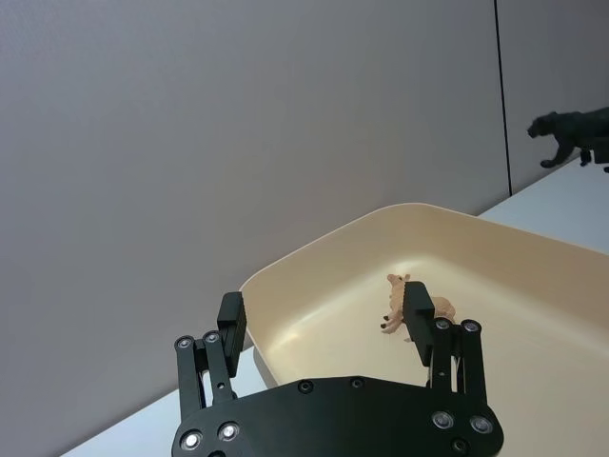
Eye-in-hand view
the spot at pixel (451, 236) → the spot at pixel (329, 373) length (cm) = 20
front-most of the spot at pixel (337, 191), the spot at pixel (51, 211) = spot at pixel (51, 211)
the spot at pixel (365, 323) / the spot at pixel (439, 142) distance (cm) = 25
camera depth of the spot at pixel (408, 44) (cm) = 42
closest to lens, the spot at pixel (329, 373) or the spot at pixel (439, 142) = spot at pixel (329, 373)
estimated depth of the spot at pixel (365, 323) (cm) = 40
